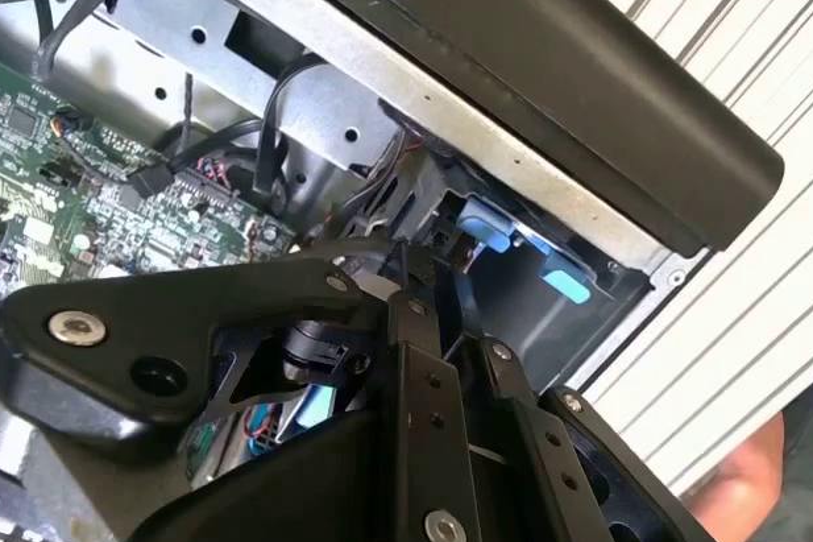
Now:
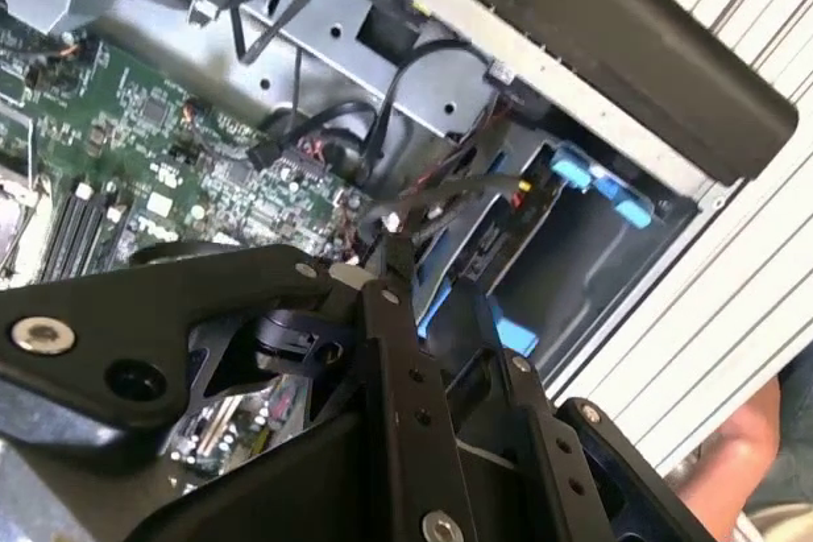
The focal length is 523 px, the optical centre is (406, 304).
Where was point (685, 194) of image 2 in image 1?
[633, 265]
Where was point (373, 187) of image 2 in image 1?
[294, 216]
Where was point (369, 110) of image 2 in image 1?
hidden
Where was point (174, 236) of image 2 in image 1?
[59, 268]
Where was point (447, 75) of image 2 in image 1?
[346, 94]
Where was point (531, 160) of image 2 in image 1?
[430, 214]
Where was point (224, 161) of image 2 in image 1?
[112, 183]
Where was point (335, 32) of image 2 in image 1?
[197, 35]
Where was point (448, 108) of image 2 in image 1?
[350, 135]
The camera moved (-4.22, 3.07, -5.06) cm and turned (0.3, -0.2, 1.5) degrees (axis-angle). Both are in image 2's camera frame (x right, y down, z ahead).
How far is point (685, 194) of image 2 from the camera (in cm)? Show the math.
Match in image 1: (633, 265)
Lens distortion: small
Corrected for the turn = (633, 265) rotated by (-0.3, 0.2, -1.5) degrees = (634, 262)
Shift in y = 262 - 194 = 68 px
Pixels from centre = 262 - 304 = -42 px
Depth = (focal length * move down - pixels from centre * move ahead) / shift = (523 * 3.07 - (-42) * (-5.06)) / 68 = (1605.61 - 212.52) / 68 = 1393.09 / 68 = 20.5 cm
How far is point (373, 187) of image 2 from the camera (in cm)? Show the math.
Match in image 1: (294, 216)
Lens distortion: small
Corrected for the turn = (294, 216) rotated by (-0.3, 0.2, -1.5) degrees = (294, 222)
Shift in x = 294 - 373 = -79 px
Pixels from centre = 294 - 406 = -112 px
Depth = (focal length * move right - pixels from centre * move ahead) / shift = (523 * (-4.22) - (-112) * (-5.06)) / (-79) = (-2207.06 - 566.72) / (-79) = -2773.78 / (-79) = 35.1 cm
